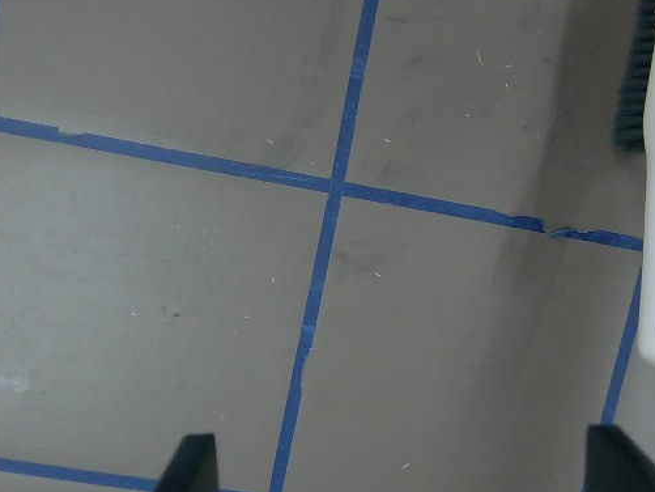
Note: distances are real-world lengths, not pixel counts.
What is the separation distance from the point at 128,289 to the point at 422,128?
23.4cm

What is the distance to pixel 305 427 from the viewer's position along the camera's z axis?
0.45 metres

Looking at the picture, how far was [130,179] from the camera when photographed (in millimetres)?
418

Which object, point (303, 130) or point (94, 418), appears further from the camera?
point (94, 418)

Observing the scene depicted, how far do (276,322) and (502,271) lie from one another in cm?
16.8

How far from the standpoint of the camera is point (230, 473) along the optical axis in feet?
1.50

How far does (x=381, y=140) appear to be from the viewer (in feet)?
1.38

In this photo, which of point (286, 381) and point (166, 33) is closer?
point (166, 33)

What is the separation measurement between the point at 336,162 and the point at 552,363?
0.22 metres

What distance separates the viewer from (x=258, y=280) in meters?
0.43

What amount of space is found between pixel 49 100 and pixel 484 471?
0.41 m

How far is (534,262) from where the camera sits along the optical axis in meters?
0.44

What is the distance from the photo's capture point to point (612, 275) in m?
0.44

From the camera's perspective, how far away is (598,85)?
1.369 ft

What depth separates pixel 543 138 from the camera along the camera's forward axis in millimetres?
422

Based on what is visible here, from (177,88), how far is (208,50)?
0.03 meters

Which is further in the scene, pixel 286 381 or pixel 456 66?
pixel 286 381

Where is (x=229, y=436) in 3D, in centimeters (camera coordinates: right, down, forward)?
(-7.1, 13.9, 45.1)

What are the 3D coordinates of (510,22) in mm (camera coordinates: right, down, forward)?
(126, -154, 408)

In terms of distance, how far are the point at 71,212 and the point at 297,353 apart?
0.18m

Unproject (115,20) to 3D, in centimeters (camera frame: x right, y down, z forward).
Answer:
(-13.9, -14.9, 40.0)
